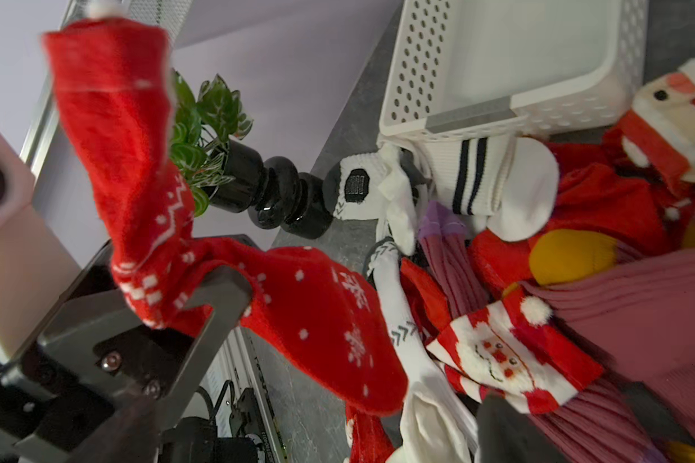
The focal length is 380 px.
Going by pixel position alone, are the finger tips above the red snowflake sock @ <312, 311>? no
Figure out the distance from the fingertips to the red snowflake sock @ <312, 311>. 0.063 m
